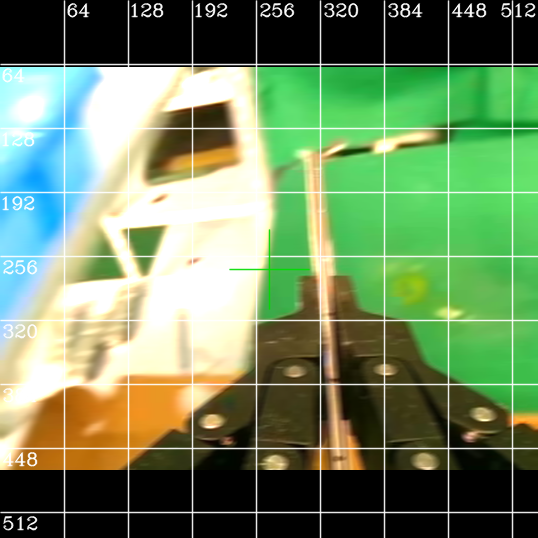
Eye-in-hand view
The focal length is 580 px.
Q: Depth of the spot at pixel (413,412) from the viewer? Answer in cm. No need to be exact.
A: 10 centimetres
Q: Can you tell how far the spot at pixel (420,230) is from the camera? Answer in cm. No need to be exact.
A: 66 centimetres
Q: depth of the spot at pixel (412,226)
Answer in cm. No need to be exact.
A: 67 centimetres
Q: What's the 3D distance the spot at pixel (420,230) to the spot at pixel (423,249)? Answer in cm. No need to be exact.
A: 4 centimetres
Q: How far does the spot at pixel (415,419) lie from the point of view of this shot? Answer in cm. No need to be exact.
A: 10 centimetres
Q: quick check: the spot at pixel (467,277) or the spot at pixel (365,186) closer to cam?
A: The spot at pixel (467,277)
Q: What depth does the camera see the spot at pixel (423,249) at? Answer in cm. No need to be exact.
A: 63 centimetres
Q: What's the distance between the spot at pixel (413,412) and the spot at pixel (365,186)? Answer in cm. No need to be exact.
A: 66 centimetres
